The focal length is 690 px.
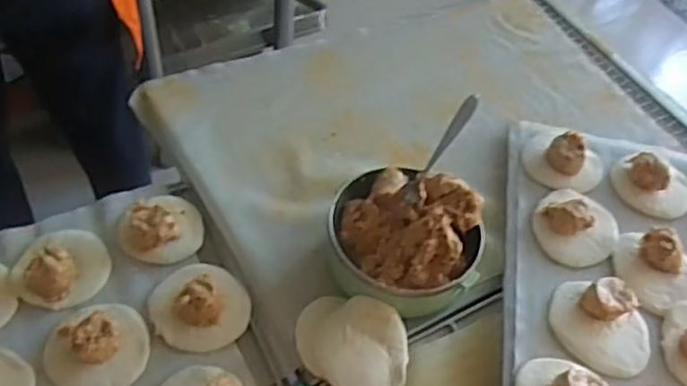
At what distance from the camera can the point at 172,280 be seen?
65.3 centimetres

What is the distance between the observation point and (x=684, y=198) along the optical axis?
78.0 cm

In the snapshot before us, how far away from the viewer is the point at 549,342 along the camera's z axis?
63.6 cm

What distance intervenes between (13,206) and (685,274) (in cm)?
119.2

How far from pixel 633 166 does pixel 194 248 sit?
19.26 inches

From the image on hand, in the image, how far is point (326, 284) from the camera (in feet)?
2.201

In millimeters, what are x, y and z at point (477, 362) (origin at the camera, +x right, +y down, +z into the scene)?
(126, 159, 654)

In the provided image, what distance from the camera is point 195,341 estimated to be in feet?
2.056

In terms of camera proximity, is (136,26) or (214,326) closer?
(214,326)

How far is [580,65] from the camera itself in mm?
929

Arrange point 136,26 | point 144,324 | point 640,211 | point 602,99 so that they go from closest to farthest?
point 144,324 → point 640,211 → point 602,99 → point 136,26

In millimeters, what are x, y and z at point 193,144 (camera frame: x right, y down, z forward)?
(-161, -52, 744)

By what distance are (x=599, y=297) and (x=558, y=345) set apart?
6.1 cm

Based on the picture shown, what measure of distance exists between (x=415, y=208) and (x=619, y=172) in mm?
285

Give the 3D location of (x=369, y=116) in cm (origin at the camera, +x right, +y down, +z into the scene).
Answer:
(3.1, -9.2, 83.3)

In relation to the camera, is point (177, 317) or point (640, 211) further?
point (640, 211)

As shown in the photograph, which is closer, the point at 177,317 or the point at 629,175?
the point at 177,317

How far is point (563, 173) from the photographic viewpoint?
77.2 cm

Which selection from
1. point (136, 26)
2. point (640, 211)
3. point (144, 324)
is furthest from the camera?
point (136, 26)

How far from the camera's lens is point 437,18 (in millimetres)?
940

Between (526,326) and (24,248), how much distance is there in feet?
1.594

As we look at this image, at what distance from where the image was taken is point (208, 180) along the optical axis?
2.359 feet

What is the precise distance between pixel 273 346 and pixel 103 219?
219mm
